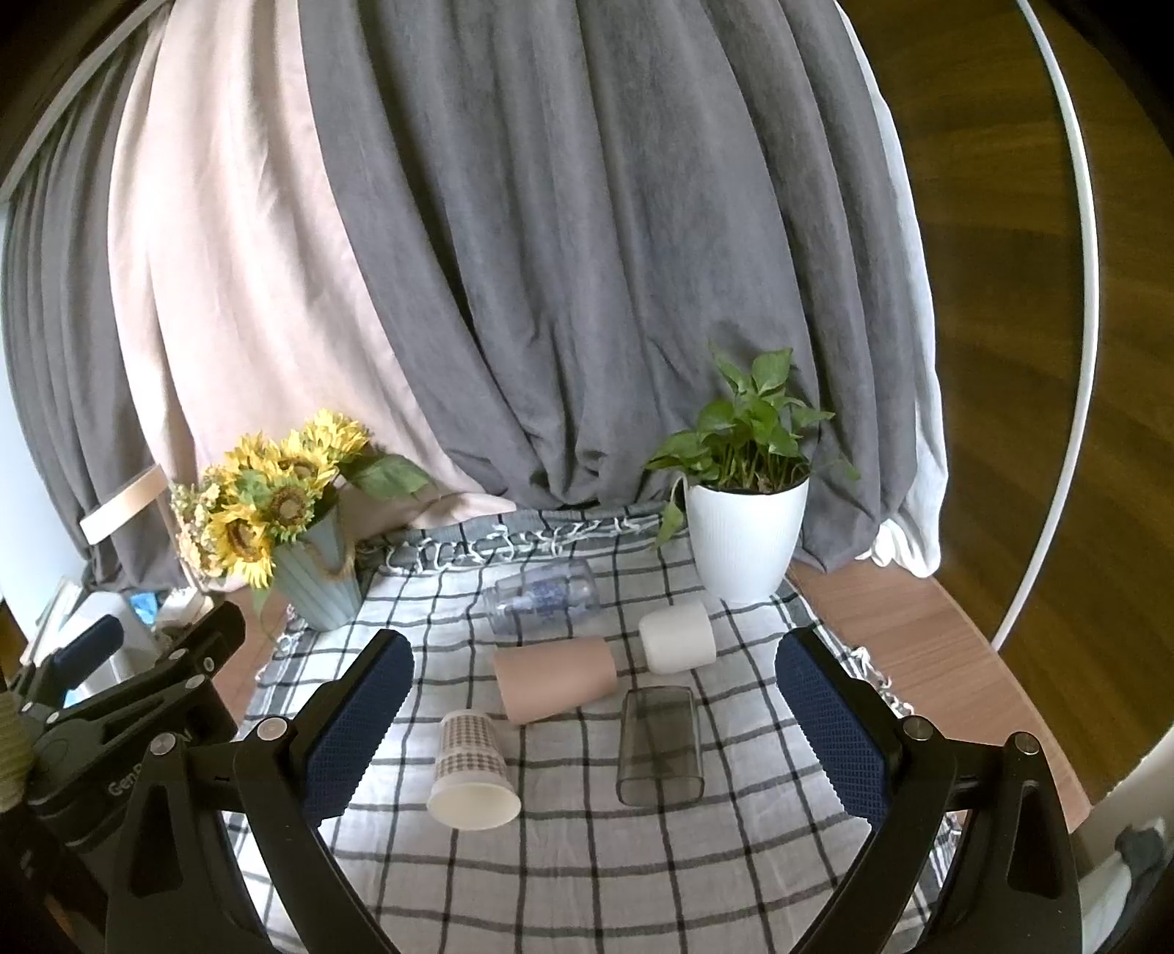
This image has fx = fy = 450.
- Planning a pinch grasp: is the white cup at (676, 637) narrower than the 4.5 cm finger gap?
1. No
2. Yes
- 1
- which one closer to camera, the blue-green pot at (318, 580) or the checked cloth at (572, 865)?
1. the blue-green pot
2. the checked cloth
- 2
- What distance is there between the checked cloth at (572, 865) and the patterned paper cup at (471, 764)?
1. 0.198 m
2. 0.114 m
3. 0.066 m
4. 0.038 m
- 2
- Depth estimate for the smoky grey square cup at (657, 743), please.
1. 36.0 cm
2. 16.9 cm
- 1
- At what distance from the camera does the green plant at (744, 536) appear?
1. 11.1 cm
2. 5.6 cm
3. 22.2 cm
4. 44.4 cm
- 4
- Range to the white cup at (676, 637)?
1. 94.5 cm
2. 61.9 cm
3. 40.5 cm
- 3
